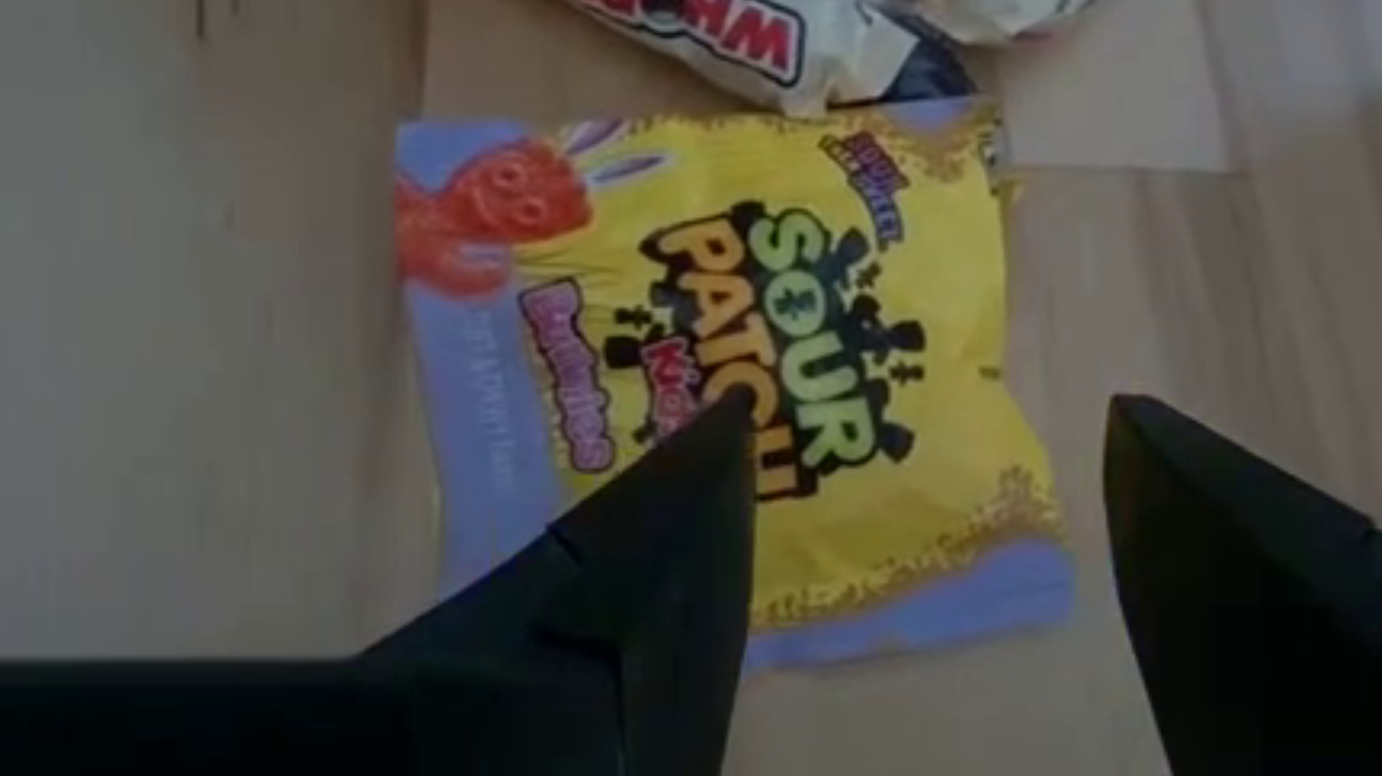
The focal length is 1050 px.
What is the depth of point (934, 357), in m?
0.142
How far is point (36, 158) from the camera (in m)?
0.138
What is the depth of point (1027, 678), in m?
0.142
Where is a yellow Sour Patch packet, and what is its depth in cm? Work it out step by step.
Position in the image: (658, 261)
Edges: (431, 401), (1001, 377)
Size in the image = sqrt((1001 - 431)^2 + (401 - 377)^2) = 571 px
Real size ≈ 7.6 cm
Distance = focal length * real size / size in the image = 1050 * 7.6 / 571 = 14.0 cm
